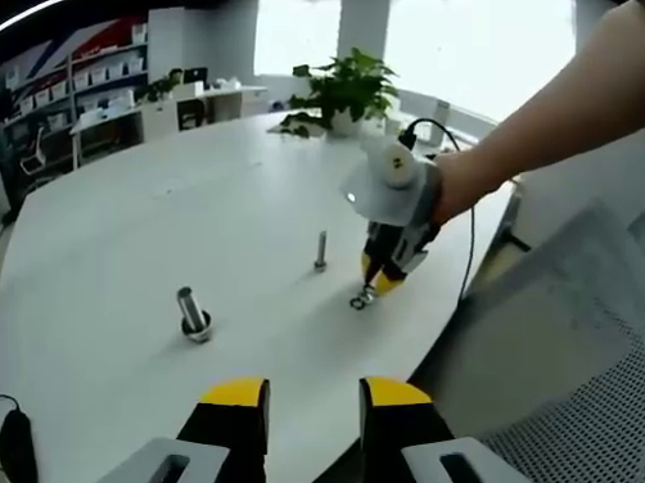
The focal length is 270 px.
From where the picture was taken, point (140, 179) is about 60.0 centimeters away.
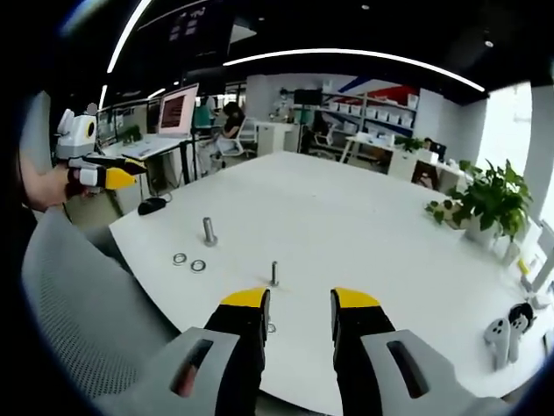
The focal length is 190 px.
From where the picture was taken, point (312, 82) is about 474.6 centimeters away.
